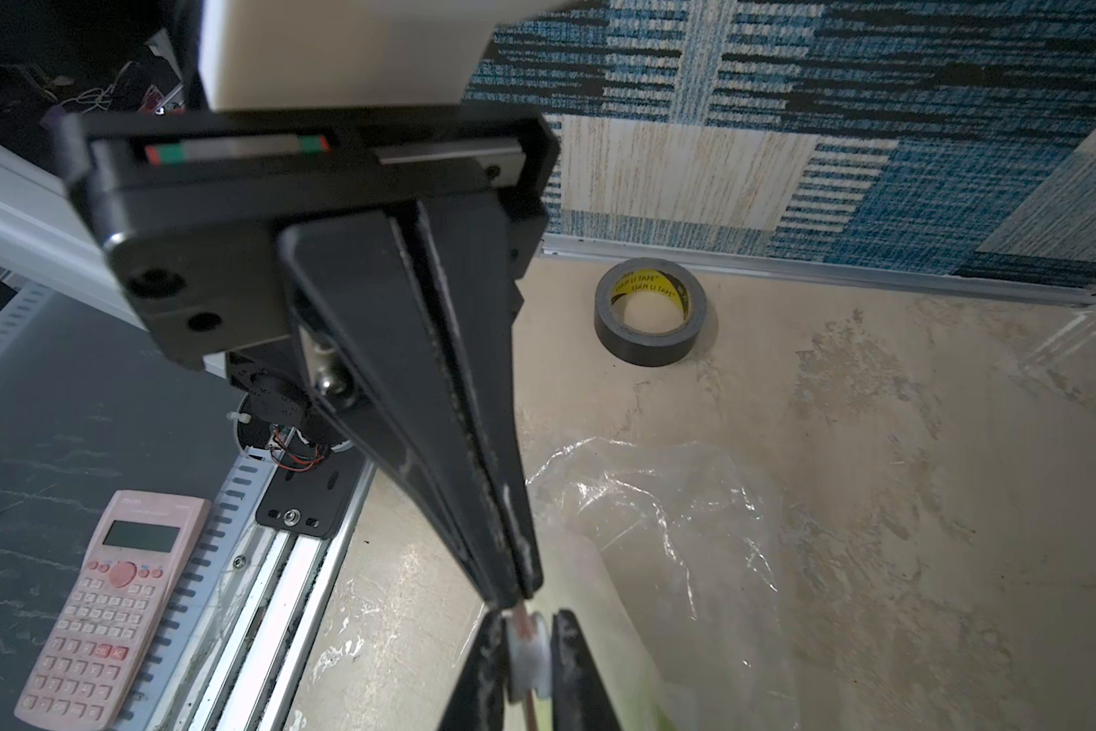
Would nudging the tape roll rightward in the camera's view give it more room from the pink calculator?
yes
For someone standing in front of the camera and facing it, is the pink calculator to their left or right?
right
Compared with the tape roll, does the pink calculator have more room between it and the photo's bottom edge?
no
